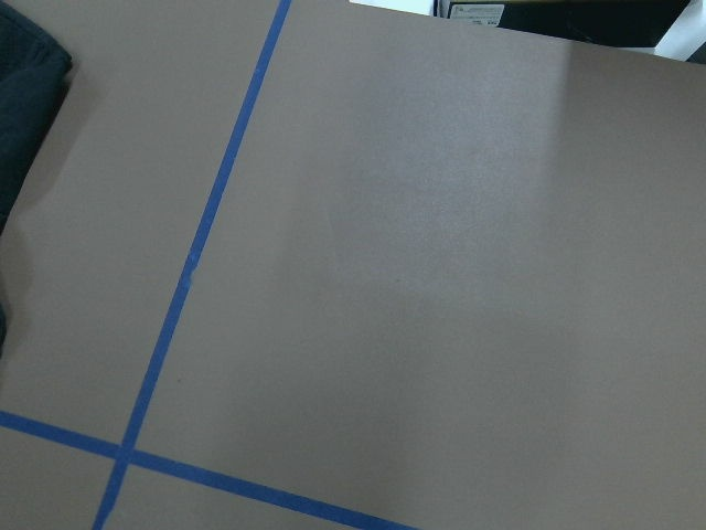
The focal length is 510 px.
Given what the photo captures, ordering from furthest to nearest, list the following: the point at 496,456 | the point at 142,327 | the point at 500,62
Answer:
the point at 500,62 → the point at 142,327 → the point at 496,456

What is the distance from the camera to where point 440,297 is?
37.8cm

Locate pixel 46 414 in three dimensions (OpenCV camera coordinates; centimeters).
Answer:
(-22.0, 10.8, 36.4)

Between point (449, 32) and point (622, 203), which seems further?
point (449, 32)

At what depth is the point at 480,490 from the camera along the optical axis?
34.1 cm

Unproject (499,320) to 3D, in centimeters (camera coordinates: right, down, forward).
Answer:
(10.5, 4.2, 37.1)

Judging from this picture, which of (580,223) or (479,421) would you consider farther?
(580,223)

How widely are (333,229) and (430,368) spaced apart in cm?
12.7

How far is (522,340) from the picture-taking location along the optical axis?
0.367 meters

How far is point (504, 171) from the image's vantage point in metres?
0.403

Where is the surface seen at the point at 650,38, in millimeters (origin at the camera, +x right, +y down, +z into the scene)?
(305, -232, 523)

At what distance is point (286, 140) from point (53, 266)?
8.12 inches

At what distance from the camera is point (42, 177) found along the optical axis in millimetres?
418

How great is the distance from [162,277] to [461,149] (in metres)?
0.254

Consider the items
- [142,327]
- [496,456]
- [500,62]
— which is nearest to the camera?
[496,456]

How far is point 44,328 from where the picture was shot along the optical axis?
1.253 feet

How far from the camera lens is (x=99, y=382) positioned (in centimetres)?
36.9

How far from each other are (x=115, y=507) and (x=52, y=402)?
3.47 inches

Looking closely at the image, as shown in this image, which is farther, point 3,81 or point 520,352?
point 3,81

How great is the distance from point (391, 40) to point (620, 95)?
0.641 feet

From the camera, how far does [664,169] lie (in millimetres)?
399

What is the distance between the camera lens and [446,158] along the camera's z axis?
407 mm

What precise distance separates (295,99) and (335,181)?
8.2 centimetres
